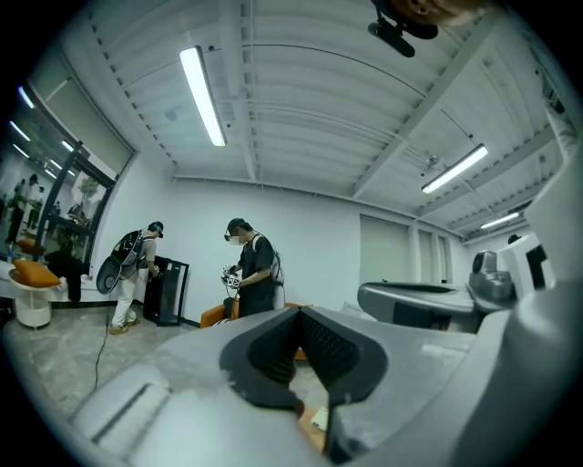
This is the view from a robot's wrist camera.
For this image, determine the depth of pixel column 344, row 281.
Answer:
Pixel column 344, row 281 sits about 2.20 m away.
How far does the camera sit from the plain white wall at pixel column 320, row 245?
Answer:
Depth: 2.32 m.
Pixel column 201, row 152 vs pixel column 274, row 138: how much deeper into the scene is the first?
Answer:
That's about 0.26 m.
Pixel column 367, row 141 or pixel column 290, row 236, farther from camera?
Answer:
Pixel column 290, row 236 is further.
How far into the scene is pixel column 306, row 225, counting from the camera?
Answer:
2.39 m, roughly.
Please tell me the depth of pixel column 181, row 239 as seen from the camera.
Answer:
I'd estimate 2.04 m.
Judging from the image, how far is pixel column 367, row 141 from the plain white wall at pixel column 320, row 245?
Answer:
They're about 1.72 m apart.
